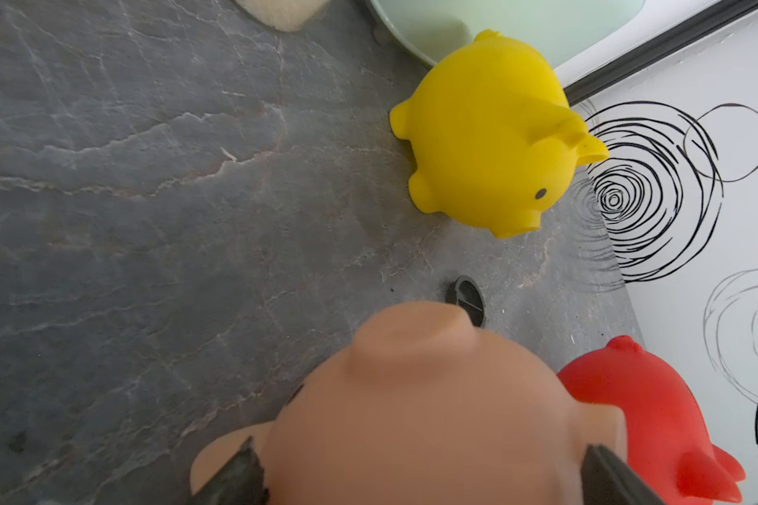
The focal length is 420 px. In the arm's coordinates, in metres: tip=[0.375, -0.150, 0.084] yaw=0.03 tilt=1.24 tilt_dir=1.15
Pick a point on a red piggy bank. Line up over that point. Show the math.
Red piggy bank: pixel (693, 475)
Spot straight below the gripper: (420, 460)
Gap right in the image ≈ 0.237 m
Gap up in the image ≈ 0.004 m
Image right, in the arm's axes = (cos(yaw), sin(yaw)) = (cos(0.03), sin(0.03)) = (1.000, 0.030)
Image up, in the arm's axes = (-sin(yaw), cos(yaw)) = (-0.030, 1.000)
Move = gap right × image right + gap up × image up = 0.237 × (1.000, 0.030) + 0.004 × (-0.030, 1.000) = (0.237, 0.011) m
New position = tip + move = (0.375, -0.150) + (0.237, 0.011) = (0.612, -0.139) m
Length of the move = √(0.237² + 0.011²) = 0.237 m
Lined up before the move (within 0.02 m)? 0.237 ≥ 0.02, so no
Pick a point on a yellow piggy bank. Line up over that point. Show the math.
Yellow piggy bank: pixel (487, 122)
Spot straight below the gripper: (420, 460)
Gap right in the image ≈ 0.073 m
Gap up in the image ≈ 0.162 m
Image right, in the arm's axes = (cos(yaw), sin(yaw)) = (cos(0.03), sin(0.03)) = (1.000, 0.030)
Image up, in the arm's axes = (-sin(yaw), cos(yaw)) = (-0.030, 1.000)
Move = gap right × image right + gap up × image up = 0.073 × (1.000, 0.030) + 0.162 × (-0.030, 1.000) = (0.068, 0.164) m
New position = tip + move = (0.375, -0.150) + (0.068, 0.164) = (0.443, 0.014) m
Length of the move = √(0.068² + 0.164²) = 0.178 m
Lined up before the move (within 0.02 m)? 0.178 ≥ 0.02, so no
